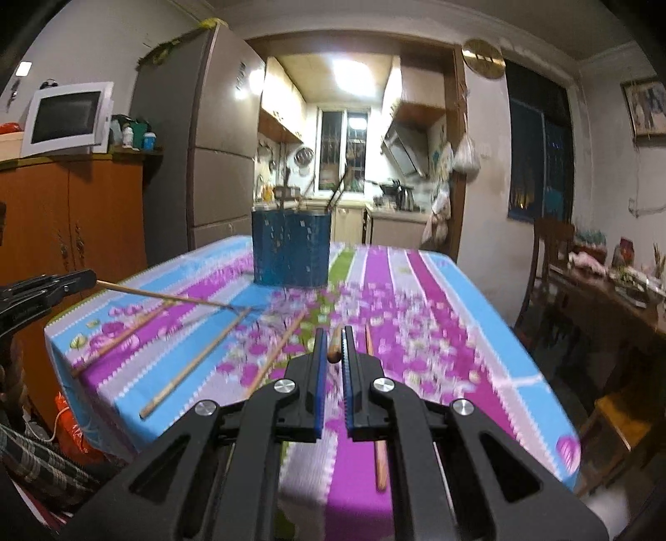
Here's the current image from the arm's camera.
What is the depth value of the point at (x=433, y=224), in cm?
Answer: 162.4 cm
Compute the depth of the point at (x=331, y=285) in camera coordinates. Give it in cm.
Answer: 49.5 cm
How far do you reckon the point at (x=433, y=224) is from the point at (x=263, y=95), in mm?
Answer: 1787 mm
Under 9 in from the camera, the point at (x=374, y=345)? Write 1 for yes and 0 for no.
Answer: 0
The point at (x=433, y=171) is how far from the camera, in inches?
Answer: 81.4 in
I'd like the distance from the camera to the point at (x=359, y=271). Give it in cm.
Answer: 58.8 cm
